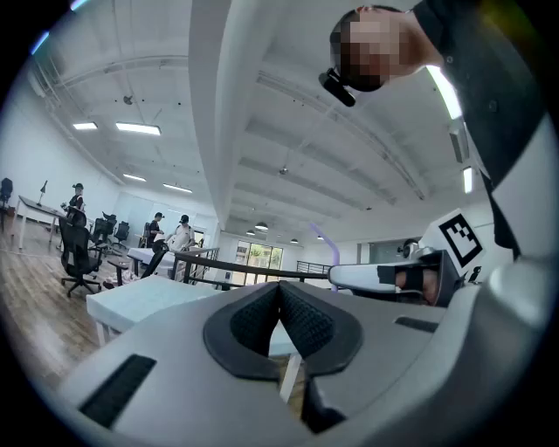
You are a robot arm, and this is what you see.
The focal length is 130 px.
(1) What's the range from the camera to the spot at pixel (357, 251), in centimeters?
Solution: 593.6 cm
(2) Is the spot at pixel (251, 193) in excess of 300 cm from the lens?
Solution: yes
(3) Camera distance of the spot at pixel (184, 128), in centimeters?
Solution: 255.1 cm
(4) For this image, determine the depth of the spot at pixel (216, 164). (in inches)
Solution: 61.3 in
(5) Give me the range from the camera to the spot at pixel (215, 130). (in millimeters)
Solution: 1023 mm
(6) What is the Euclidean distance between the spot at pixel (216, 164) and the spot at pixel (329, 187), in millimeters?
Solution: 4094 mm
